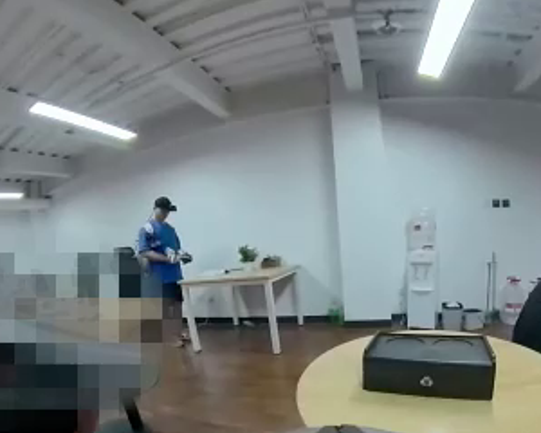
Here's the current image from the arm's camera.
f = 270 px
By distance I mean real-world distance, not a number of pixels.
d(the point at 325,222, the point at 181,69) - 2.25 m
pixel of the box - 426,363
